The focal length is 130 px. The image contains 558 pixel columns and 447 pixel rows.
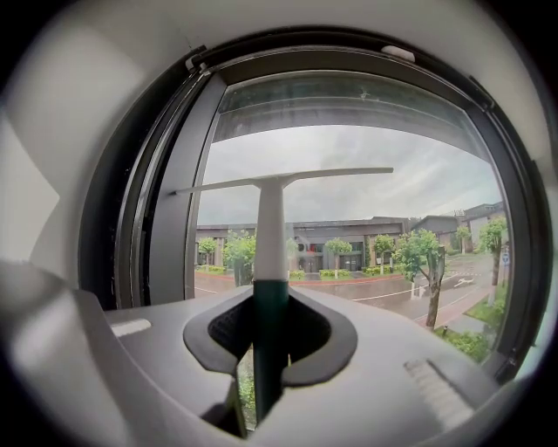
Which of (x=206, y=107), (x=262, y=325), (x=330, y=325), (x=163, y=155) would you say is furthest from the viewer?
(x=206, y=107)

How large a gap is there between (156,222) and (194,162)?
0.349 ft

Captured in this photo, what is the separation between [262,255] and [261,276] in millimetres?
14

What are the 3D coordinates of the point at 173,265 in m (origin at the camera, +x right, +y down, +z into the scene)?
(-0.127, 0.057, 0.136)

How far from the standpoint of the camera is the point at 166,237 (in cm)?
13.1

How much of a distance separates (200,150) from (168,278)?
0.191 m

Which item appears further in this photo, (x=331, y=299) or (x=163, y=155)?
(x=163, y=155)

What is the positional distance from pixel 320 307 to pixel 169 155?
0.210 meters

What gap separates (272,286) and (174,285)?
14.0cm

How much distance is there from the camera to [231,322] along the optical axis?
6.3 cm

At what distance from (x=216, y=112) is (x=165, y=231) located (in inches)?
9.77

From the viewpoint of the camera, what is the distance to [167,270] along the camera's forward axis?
0.418 feet

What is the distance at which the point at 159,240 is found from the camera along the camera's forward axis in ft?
0.392

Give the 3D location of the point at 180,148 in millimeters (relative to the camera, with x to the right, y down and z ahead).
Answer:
(-126, -96, 142)

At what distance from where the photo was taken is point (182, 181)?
15.3 cm

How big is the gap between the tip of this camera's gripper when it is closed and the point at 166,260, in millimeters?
124

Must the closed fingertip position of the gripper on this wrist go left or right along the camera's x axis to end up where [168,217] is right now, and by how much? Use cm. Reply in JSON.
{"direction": "left", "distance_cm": 12.0}

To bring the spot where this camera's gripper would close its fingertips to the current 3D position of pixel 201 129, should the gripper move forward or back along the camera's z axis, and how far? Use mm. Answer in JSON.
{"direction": "forward", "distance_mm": 72}

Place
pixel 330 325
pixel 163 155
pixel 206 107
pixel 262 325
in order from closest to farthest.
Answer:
pixel 330 325 → pixel 262 325 → pixel 163 155 → pixel 206 107

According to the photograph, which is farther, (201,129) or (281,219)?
(201,129)

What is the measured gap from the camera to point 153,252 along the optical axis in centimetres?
11.1

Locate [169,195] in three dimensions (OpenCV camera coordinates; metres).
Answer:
(-0.127, -0.029, 0.133)

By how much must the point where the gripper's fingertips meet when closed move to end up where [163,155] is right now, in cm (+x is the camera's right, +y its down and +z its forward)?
(-12.9, -13.2, 1.6)

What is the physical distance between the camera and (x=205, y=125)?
0.607 ft

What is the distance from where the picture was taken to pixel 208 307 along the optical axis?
61mm

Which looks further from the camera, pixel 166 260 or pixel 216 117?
pixel 216 117

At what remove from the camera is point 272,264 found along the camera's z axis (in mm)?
84
